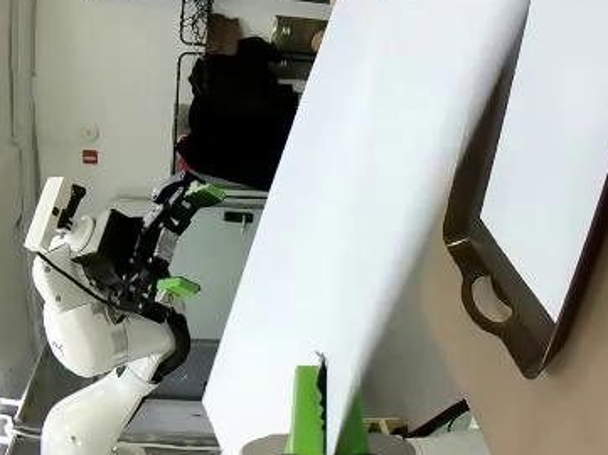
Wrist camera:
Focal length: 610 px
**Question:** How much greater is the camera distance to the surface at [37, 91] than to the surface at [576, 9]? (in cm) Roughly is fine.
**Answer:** roughly 367 cm

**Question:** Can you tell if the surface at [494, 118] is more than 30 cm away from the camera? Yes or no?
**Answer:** yes

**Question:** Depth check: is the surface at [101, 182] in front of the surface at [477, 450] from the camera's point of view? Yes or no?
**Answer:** no

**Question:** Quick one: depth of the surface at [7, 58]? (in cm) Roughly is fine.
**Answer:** roughly 357 cm

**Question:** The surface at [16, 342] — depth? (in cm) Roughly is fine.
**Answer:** roughly 410 cm

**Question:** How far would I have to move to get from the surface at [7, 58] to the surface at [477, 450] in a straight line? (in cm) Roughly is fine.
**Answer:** roughly 381 cm

